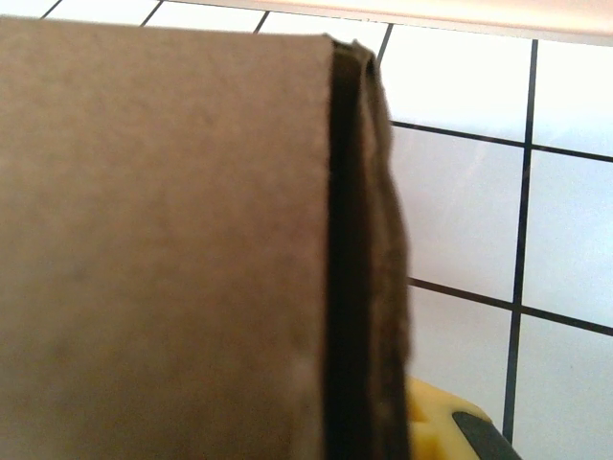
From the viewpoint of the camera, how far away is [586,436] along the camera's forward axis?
148 millimetres

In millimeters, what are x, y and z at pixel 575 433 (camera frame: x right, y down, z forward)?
(107, 79, 149)

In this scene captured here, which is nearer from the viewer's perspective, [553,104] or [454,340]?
[454,340]

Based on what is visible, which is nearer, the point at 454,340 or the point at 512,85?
the point at 454,340

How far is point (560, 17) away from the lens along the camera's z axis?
0.868ft

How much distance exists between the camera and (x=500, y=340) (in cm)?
16.8

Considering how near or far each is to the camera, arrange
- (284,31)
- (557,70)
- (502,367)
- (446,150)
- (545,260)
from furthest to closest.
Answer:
1. (284,31)
2. (557,70)
3. (446,150)
4. (545,260)
5. (502,367)

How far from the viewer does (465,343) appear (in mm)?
169

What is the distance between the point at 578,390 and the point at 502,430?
0.037 m

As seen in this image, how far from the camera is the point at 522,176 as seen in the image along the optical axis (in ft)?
0.681

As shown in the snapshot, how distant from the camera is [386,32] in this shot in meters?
0.276

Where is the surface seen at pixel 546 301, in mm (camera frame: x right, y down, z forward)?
(112, 31, 174)

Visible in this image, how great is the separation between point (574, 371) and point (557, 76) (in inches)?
7.27

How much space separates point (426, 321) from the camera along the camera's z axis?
0.575ft

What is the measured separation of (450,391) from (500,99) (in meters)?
0.179

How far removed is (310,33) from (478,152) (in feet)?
0.510

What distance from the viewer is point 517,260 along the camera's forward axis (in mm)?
185

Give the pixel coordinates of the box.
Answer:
(163, 240)
